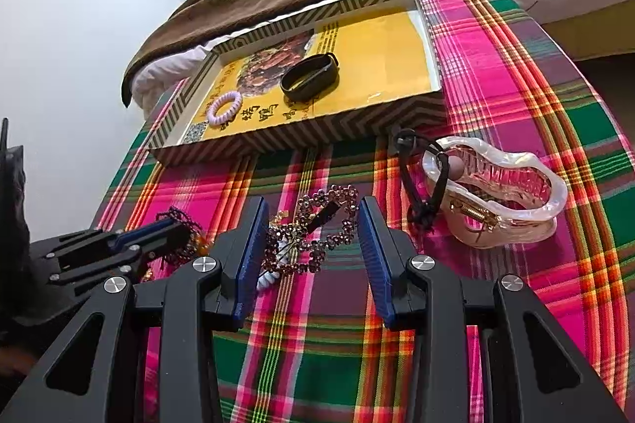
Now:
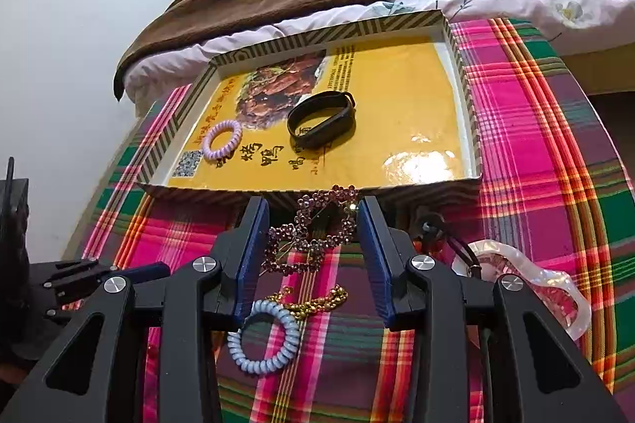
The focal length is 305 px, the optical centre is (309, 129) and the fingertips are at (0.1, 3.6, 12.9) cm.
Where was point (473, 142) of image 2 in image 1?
[437, 74]
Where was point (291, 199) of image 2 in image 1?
[285, 137]
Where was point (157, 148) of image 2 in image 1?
[167, 122]
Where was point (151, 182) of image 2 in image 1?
[162, 147]
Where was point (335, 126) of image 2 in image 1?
[320, 78]
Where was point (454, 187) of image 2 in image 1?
[419, 101]
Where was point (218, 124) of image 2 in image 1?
[221, 96]
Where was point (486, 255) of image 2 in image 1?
[451, 147]
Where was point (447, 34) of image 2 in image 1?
[418, 2]
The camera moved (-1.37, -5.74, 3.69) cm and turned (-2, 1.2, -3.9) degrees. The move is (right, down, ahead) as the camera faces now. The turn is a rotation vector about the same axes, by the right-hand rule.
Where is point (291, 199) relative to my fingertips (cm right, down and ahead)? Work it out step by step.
Match in image 1: (285, 137)
Lens distortion: small
Without the rotation = (285, 137) rotated by (2, -1.2, 3.9) degrees = (278, 124)
Shift in y = 124 − 199 = -75 px
Pixels from centre = 124 − 129 = -5 px
Depth = (focal length × move down − pixels from centre × move ahead) ÷ shift = (305 × (-5.74) − (-5) × 3.69) ÷ (-75) = (-1750.7 − (-18.45)) ÷ (-75) = -1732.25 ÷ (-75) = 23.1 cm
Right of the camera = (x − centre x) × depth ÷ focal length = (291 − 309) × 23.1 ÷ 305 = -1.4 cm
Down from the camera = (y − centre y) × depth ÷ focal length = (199 − 129) × 23.1 ÷ 305 = 5.3 cm
Offset = (right, down, depth) − fingertips = (-1.4, 5.3, 23.1) − (0.1, 3.6, 12.9) = (-1.5, 1.7, 10.2) cm
Would the fingertips close on that exact spot? no
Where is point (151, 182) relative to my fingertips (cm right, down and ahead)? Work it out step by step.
Match in image 1: (162, 147)
Lens distortion: too large to triangulate
Depth ≈ 31.1 cm
Right of the camera ≈ -18.0 cm
Down from the camera ≈ 6.1 cm
Offset = (right, down, depth) − fingertips = (-18.0, 6.1, 31.1) − (0.1, 3.6, 12.9) = (-18.1, 2.5, 18.2) cm
Would the fingertips close on that exact spot? no
